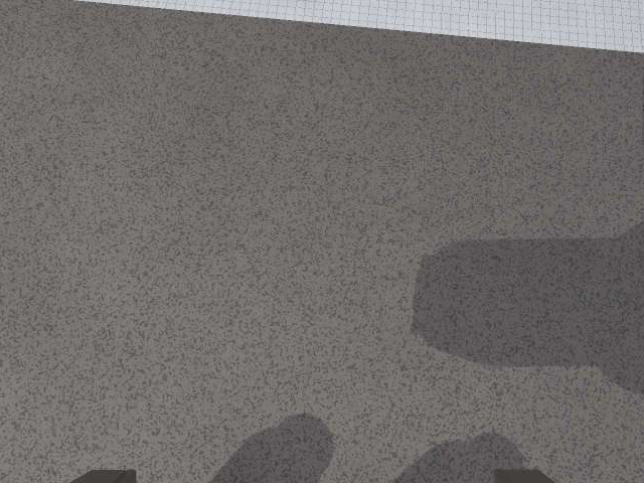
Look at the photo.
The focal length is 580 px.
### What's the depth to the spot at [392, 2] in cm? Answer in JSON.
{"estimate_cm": 149.7}

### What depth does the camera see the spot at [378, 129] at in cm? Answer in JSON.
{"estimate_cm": 38.5}

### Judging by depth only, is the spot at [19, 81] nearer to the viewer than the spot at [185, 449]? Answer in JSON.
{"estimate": false}

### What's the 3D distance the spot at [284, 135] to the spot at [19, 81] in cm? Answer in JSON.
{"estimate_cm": 18.2}

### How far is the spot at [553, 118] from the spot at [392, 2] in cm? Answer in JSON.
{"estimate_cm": 123.6}

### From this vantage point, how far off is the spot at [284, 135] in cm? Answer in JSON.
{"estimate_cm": 38.5}

